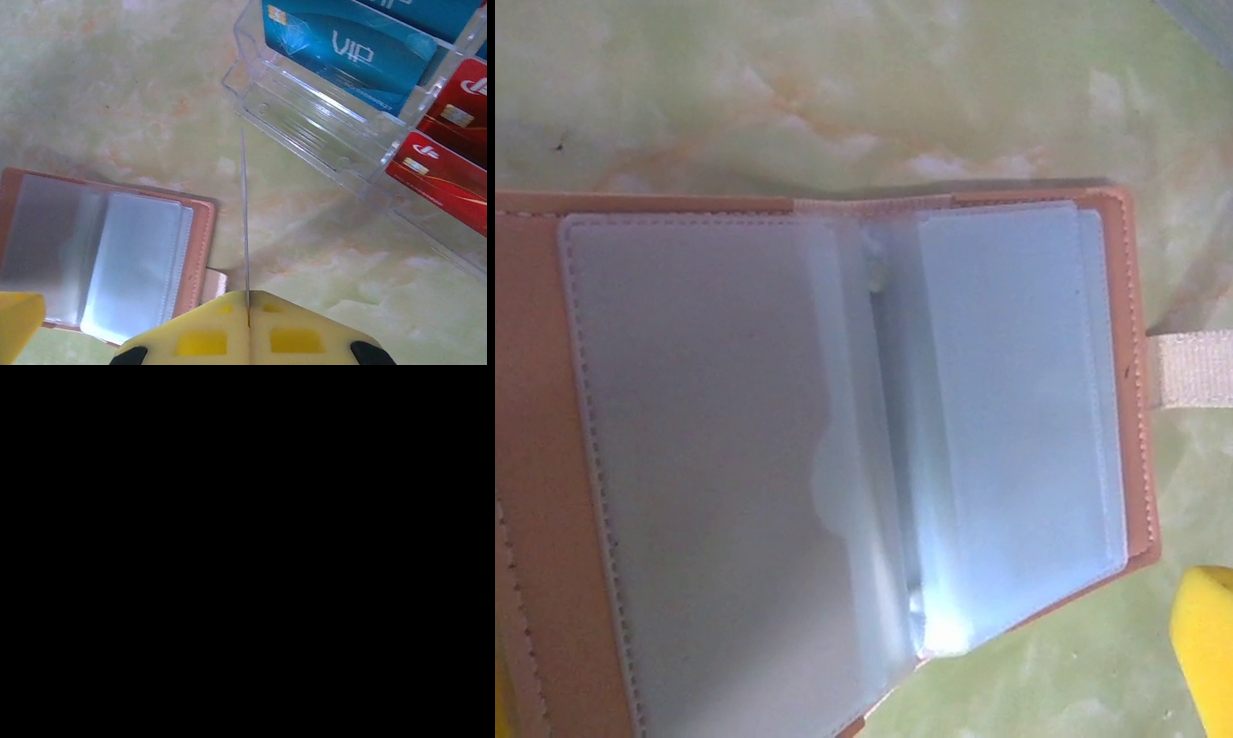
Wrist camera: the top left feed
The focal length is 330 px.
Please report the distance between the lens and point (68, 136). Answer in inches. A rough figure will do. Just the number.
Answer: 10
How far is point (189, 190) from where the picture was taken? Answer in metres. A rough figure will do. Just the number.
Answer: 0.22
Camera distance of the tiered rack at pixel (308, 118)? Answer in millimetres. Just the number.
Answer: 205
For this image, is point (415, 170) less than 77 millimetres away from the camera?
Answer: no
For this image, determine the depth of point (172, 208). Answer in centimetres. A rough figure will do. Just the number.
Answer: 22
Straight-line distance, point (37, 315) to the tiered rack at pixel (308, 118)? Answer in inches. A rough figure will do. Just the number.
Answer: 7
